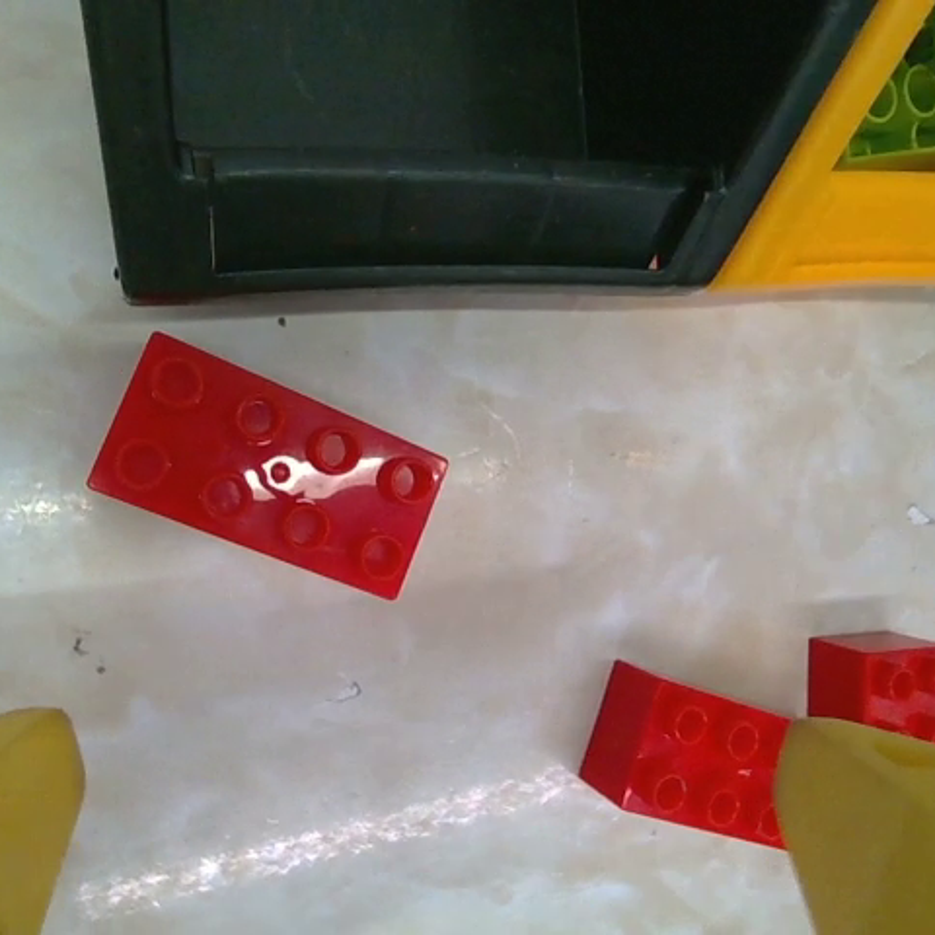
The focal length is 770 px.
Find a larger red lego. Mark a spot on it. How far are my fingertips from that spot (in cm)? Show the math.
Where the fingertips would meet: at (428, 753), depth ~ 9.4 cm
Larger red lego: at (215, 448), depth ~ 14.4 cm
Forward = object depth - fingertip depth = 14.4 - 9.4 = 5.0 cm
Right of the fingertips ~ -4.0 cm
Down from the fingertips ~ -3.9 cm
Distance = sqrt(forward**2 + right**2 + down**2) = sqrt(5.0**2 + (-4.0)**2 + (-3.9)**2) = 7.5 cm
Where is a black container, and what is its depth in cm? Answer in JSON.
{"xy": [505, 131], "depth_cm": 18.1}
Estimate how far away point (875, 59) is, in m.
0.127
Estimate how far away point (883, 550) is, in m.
0.225
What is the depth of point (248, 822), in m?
0.166
